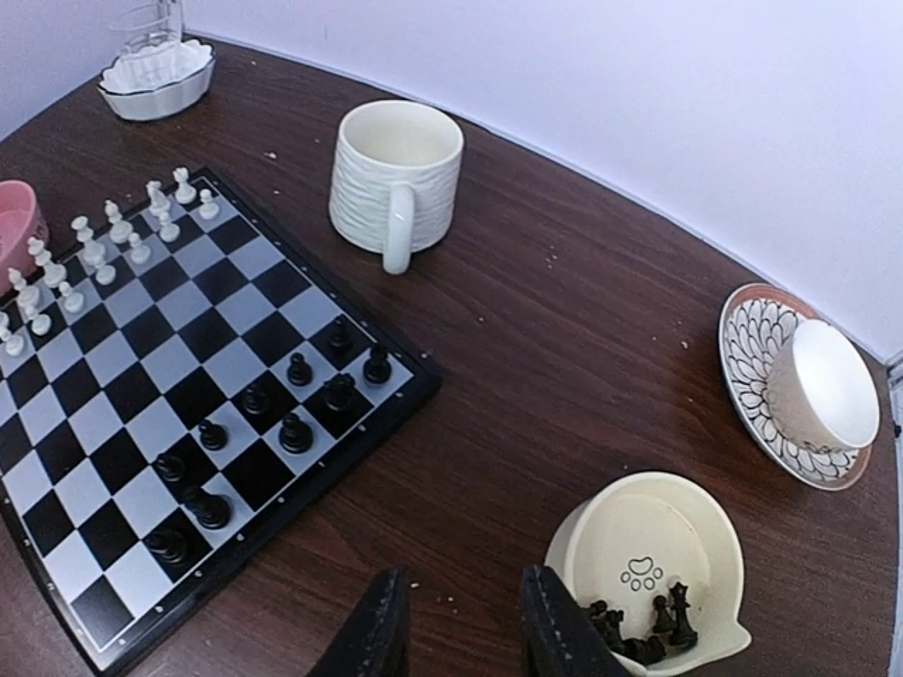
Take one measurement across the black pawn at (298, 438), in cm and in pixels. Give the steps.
Actual size: about 2.0 cm
Endpoints: (283, 423), (308, 448)
Size in the image = sqrt((308 - 283)^2 + (448 - 423)^2) = 35 px
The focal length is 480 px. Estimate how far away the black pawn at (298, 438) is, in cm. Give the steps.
Depth = focal length * actual size / size in the image = 480 * 2.0 / 35 = 27.4 cm
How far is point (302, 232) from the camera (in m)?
0.364
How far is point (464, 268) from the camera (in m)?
0.377
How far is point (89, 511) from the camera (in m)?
0.204
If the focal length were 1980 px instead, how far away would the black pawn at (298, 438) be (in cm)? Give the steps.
Depth = focal length * actual size / size in the image = 1980 * 2.0 / 35 = 113.1 cm
